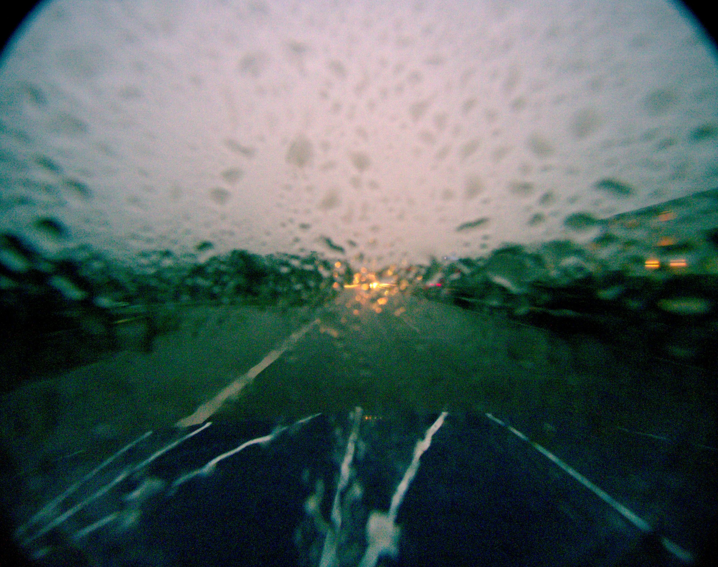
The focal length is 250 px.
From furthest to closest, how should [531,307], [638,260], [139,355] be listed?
[638,260] → [531,307] → [139,355]

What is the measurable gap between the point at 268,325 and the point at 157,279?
8.35 m

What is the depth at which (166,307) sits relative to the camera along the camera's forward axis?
97.1 ft

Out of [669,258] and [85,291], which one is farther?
[85,291]

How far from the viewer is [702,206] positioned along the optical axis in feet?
87.3

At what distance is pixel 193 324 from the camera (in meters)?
14.4

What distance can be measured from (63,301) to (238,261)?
66.9m

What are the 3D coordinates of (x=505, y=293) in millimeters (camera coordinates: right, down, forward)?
(6589, 332, 11440)

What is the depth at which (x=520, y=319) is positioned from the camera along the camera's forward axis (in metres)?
9.69

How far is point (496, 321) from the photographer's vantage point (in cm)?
1000

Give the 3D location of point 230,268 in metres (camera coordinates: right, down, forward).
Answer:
(-39.16, -5.29, 76.22)

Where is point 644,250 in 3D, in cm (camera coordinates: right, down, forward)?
(3618, -448, 3208)

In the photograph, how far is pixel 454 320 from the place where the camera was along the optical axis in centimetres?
1052

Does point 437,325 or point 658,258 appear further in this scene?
point 658,258

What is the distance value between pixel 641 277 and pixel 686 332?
4076 centimetres

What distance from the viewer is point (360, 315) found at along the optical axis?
44.0ft

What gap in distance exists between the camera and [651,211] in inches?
1222

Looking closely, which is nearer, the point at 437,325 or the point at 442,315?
the point at 437,325

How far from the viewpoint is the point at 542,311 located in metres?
8.74

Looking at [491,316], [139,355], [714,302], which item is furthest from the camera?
[491,316]

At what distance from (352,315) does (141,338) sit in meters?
8.75

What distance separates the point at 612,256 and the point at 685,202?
31.6ft

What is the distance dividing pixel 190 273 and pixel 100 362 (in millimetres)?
84050
